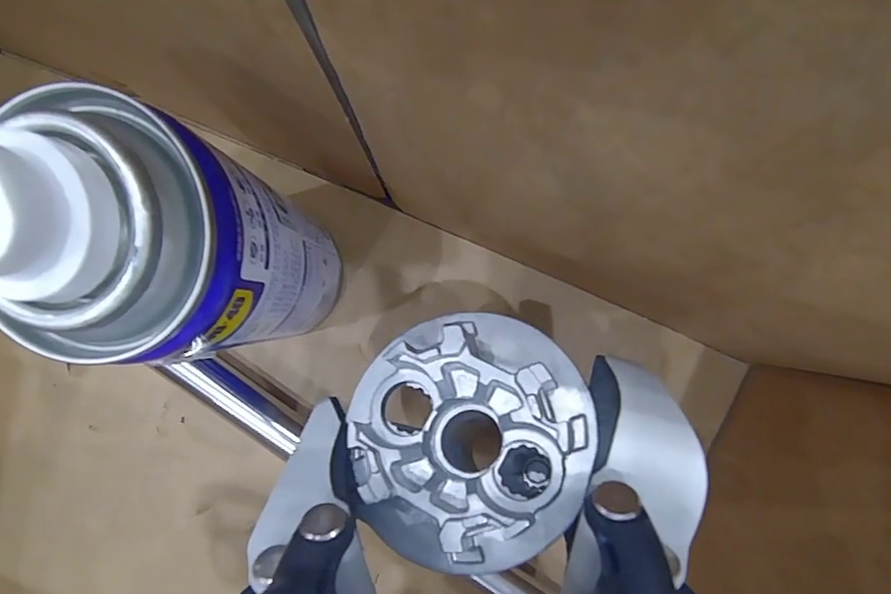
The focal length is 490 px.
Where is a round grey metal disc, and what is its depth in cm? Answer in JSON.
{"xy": [457, 499], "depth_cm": 10.2}
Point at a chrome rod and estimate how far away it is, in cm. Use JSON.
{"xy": [257, 406], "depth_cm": 16.5}
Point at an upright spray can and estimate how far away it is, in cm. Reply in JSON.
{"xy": [155, 248], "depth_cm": 7.2}
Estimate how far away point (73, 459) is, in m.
0.175
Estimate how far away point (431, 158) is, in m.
0.101
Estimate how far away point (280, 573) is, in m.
0.080
